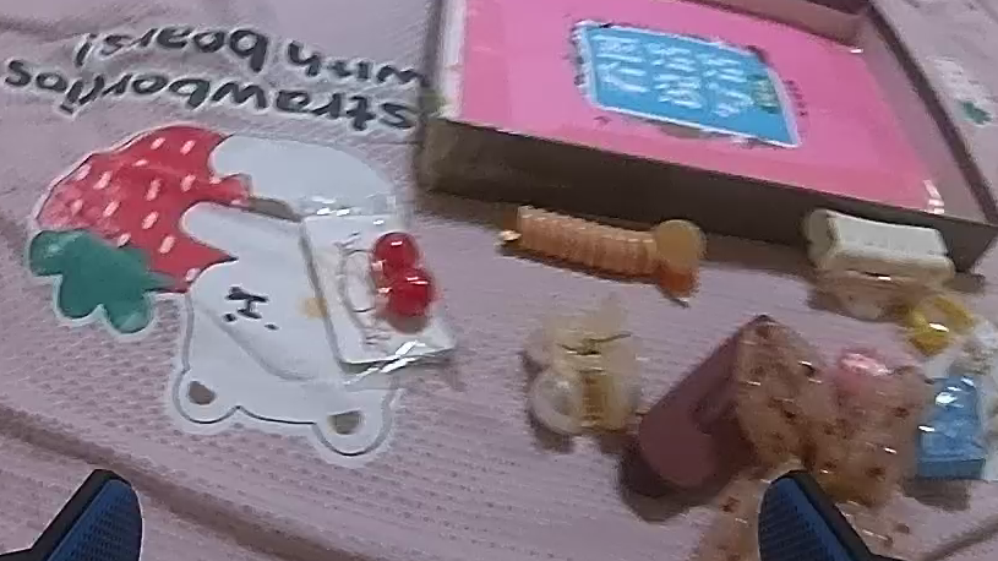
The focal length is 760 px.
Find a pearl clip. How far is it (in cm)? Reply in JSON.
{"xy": [581, 371], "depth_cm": 24.2}
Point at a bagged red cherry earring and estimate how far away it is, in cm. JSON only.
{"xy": [397, 279], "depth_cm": 26.3}
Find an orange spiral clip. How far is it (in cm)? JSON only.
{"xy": [593, 245], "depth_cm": 29.8}
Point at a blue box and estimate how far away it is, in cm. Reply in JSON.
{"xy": [954, 432], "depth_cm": 24.1}
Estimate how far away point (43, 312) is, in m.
0.241
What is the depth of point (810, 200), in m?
0.306
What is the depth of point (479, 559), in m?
0.213
